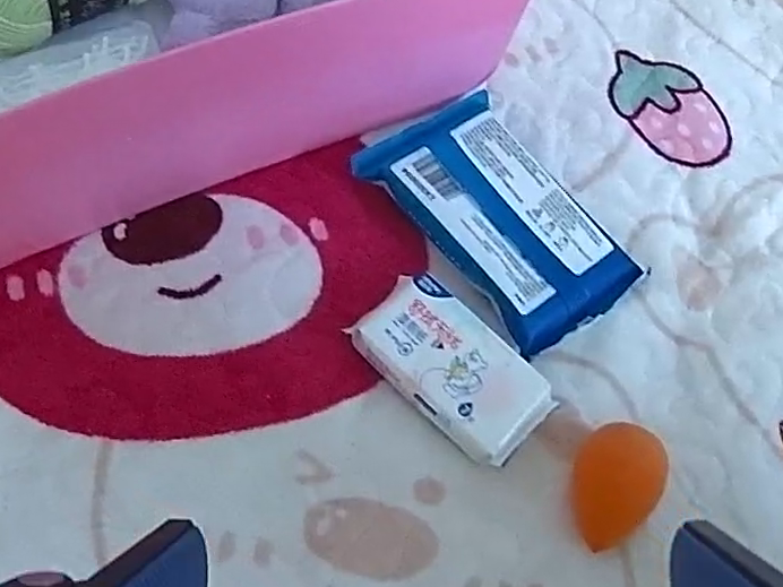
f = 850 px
[request] Going by the photo, to move the blue packet to where the orange ball is, would you go right or left?
[reply] Right
[request] Does the orange ball come in wider than 2.1 cm? (Y/N)
[reply] Y
[request] Moving the orange ball toward the blue packet: up or down, as seen in the picture?
[reply] Up
